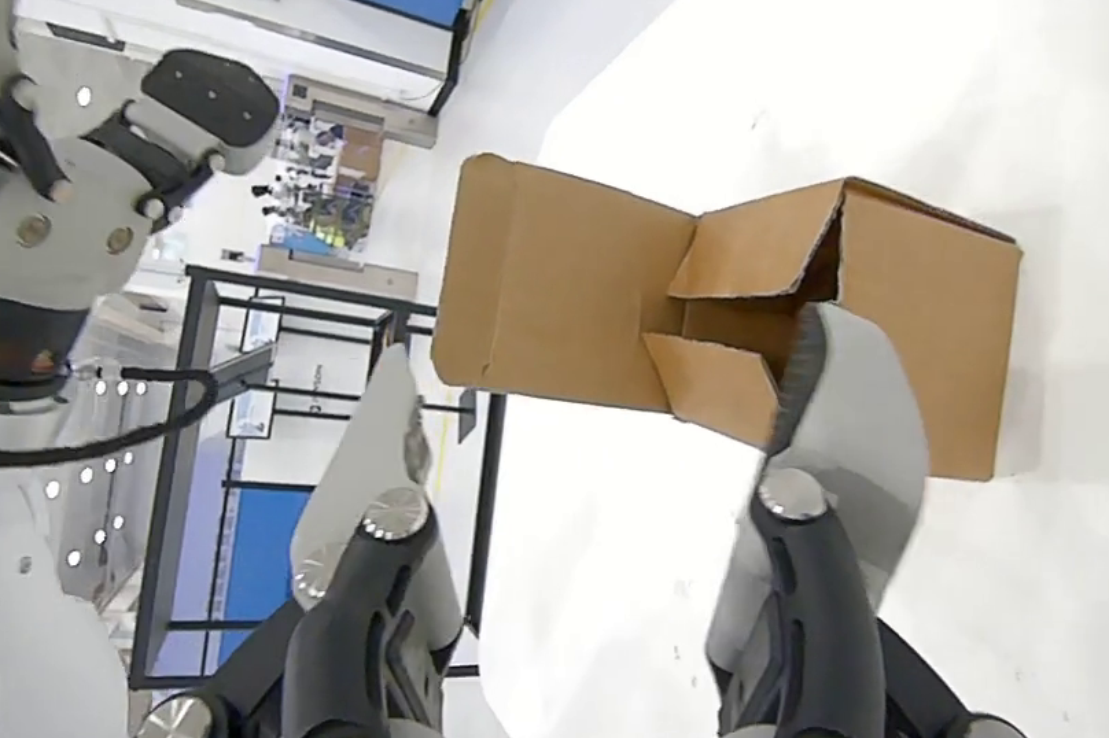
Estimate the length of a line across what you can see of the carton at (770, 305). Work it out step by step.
True span ~ 19.3 cm
Edges: (448, 251), (1009, 346)
Span in the image = sqrt((1009 - 448)**2 + (346 - 251)**2) = 569 px
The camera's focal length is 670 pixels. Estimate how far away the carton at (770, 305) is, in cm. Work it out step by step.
Distance = focal length * true span / span in the image = 670 * 19.3 / 569 = 22.7 cm
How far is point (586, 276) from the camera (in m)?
0.25
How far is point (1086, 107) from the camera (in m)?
0.20
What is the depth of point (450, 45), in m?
4.41
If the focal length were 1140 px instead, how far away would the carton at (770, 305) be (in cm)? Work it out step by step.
Distance = focal length * true span / span in the image = 1140 * 19.3 / 569 = 38.7 cm
